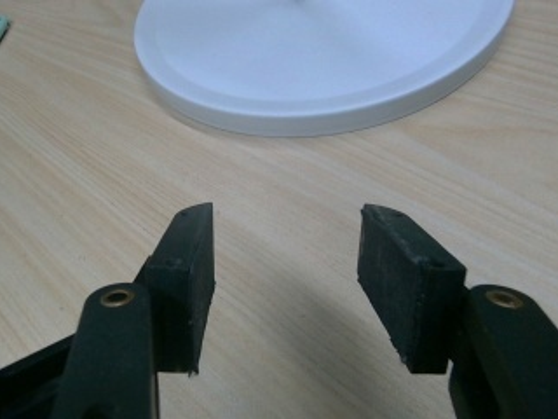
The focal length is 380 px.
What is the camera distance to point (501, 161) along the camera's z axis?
153mm

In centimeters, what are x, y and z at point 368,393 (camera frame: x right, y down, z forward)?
(2.7, 5.5, 11.4)

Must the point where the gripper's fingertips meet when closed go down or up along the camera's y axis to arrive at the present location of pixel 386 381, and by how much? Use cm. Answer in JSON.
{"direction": "down", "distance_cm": 4.5}

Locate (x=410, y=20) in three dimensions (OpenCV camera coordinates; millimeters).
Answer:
(65, -94, 192)

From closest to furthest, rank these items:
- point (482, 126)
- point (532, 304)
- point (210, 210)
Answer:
point (532, 304) < point (210, 210) < point (482, 126)

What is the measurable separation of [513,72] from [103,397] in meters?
0.204

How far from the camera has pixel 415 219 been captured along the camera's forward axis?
0.144 metres

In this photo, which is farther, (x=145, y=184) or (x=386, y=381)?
(x=145, y=184)

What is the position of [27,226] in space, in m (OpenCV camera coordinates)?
(-0.115, 0.008, 0.165)

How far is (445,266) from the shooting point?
70mm

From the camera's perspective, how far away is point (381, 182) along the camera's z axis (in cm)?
15.5

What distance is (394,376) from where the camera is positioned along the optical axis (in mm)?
116

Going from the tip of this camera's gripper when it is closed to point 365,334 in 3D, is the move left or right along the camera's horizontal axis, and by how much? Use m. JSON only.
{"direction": "right", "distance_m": 0.026}

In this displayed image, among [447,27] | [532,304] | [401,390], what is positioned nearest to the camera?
[532,304]

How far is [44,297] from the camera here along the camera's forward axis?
0.144 metres

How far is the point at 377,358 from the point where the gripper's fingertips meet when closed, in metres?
0.049

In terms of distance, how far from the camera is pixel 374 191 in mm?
153

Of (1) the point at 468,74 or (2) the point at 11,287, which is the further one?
(1) the point at 468,74

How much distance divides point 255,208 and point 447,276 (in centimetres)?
9.6

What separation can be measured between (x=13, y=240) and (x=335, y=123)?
6.00 inches

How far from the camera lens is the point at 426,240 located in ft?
0.256

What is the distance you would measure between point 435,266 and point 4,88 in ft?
0.885

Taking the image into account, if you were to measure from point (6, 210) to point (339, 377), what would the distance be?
0.544 feet

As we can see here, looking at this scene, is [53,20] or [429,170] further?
[53,20]

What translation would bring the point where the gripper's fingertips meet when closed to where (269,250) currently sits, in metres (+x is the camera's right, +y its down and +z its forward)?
(-0.006, 0.009, 0.031)

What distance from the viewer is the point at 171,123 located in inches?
7.45

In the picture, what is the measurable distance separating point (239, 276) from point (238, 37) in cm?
13.5
